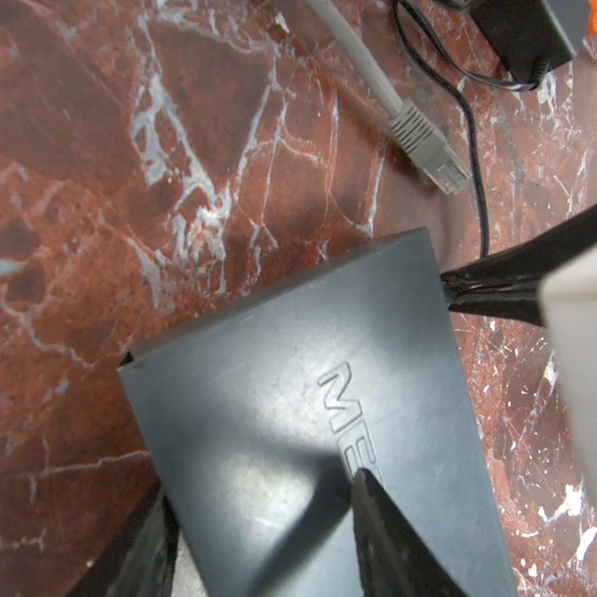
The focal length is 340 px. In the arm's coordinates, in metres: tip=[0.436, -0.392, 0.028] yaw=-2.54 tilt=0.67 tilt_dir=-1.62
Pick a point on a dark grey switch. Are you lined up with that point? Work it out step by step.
Dark grey switch: at (310, 413)
Where the gripper would land, going straight down: (265, 491)
Gap right in the image ≈ 0.008 m
Gap up in the image ≈ 0.022 m
Image right, in the arm's axes = (cos(yaw), sin(yaw)) = (cos(-2.54), sin(-2.54)) = (-0.824, -0.566)
Image up, in the arm's axes = (-sin(yaw), cos(yaw)) = (0.566, -0.824)
Move = gap right × image right + gap up × image up = 0.008 × (-0.824, -0.566) + 0.022 × (0.566, -0.824) = (0.006, -0.023) m
Goal = tip + move = (0.436, -0.392) + (0.006, -0.023) = (0.442, -0.415) m
Distance to move = √(0.006² + (-0.023)²) = 0.024 m
Lined up (within 0.02 m)? 0.024 ≥ 0.02, so no
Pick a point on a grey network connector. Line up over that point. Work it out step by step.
Grey network connector: at (429, 149)
Where the gripper would land, going straight down: (265, 491)
Gap right in the image ≈ 0.074 m
Gap up in the image ≈ 0.108 m
Image right, in the arm's axes = (cos(yaw), sin(yaw)) = (cos(-2.54), sin(-2.54)) = (-0.824, -0.566)
Image up, in the arm's axes = (-sin(yaw), cos(yaw)) = (0.566, -0.824)
Move = gap right × image right + gap up × image up = 0.074 × (-0.824, -0.566) + 0.108 × (0.566, -0.824) = (0.000, -0.131) m
Goal = tip + move = (0.436, -0.392) + (0.000, -0.131) = (0.436, -0.523) m
Distance to move = √(0.000² + (-0.131)²) = 0.131 m
Lined up to begin with (within 0.02 m)? 0.131 ≥ 0.02, so no
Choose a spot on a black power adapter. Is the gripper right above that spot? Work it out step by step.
Black power adapter: at (527, 32)
Where the gripper would land, going straight down: (265, 491)
Gap right in the image ≈ 0.133 m
Gap up in the image ≈ 0.169 m
Image right, in the arm's axes = (cos(yaw), sin(yaw)) = (cos(-2.54), sin(-2.54)) = (-0.824, -0.566)
Image up, in the arm's axes = (-sin(yaw), cos(yaw)) = (0.566, -0.824)
Move = gap right × image right + gap up × image up = 0.133 × (-0.824, -0.566) + 0.169 × (0.566, -0.824) = (-0.014, -0.215) m
Goal = tip + move = (0.436, -0.392) + (-0.014, -0.215) = (0.422, -0.607) m
Distance to move = √((-0.014)² + (-0.215)²) = 0.215 m
Lined up (within 0.02 m)? 0.215 ≥ 0.02, so no
